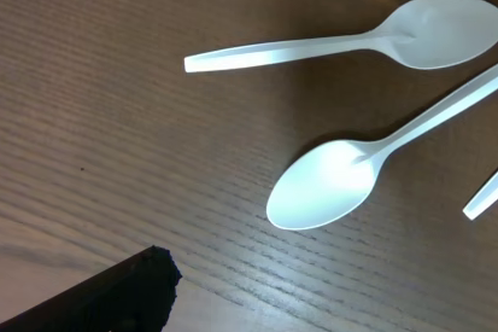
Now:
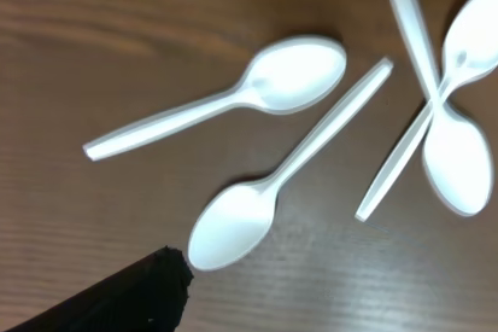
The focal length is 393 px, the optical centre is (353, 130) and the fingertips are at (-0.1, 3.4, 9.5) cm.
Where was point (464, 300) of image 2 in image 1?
out of view
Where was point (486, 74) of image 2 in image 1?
out of view
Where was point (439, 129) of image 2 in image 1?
out of view
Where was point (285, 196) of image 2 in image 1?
[390, 167]
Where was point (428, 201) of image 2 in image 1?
out of view
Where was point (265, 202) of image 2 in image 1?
[368, 169]
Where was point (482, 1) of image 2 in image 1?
out of view
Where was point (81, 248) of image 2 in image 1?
[142, 170]
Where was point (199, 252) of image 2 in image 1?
[278, 206]
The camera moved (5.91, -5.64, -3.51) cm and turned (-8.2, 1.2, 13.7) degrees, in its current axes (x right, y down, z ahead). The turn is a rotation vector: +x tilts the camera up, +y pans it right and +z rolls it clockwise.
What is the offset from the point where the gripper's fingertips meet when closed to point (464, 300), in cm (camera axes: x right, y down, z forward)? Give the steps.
Same point in image 1: out of view, so can't triangulate
Estimated depth: about 26.5 cm
Right of the camera = (x - centre x) * depth / focal length = (464 - 353) * 26.5 / 393 = 7.5 cm
Down from the camera = (y - centre y) * depth / focal length = (300 - 130) * 26.5 / 393 = 11.5 cm
From the fingertips = (right, down, depth) - fingertips = (7.5, 11.5, 26.5) - (-0.1, 3.4, 9.5) = (7.6, 8.1, 17.0) cm
Would the fingertips close on that exact spot? no
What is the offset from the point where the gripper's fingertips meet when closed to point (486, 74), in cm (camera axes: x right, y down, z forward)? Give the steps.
Same point in image 1: out of view, so can't triangulate
Estimated depth: about 23.9 cm
Right of the camera = (x - centre x) * depth / focal length = (486 - 353) * 23.9 / 393 = 8.1 cm
Down from the camera = (y - centre y) * depth / focal length = (74 - 130) * 23.9 / 393 = -3.4 cm
From the fingertips = (right, down, depth) - fingertips = (8.1, -3.4, 23.9) - (-0.1, 3.4, 9.5) = (8.2, -6.8, 14.4) cm
Would the fingertips close on that exact spot? no
